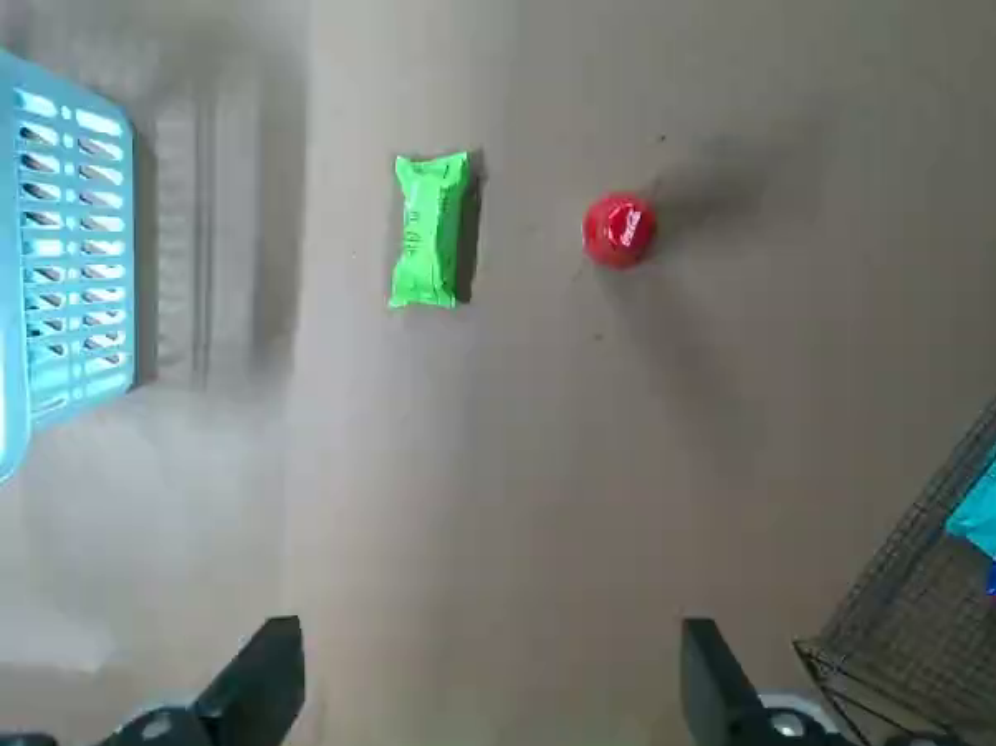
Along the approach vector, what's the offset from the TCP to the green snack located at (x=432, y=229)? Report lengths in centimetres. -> ~37.2 cm.
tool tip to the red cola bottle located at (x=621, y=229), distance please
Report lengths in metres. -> ~0.262 m.
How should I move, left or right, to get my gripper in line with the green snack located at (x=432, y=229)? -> Left.
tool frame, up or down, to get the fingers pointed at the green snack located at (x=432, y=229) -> Up.
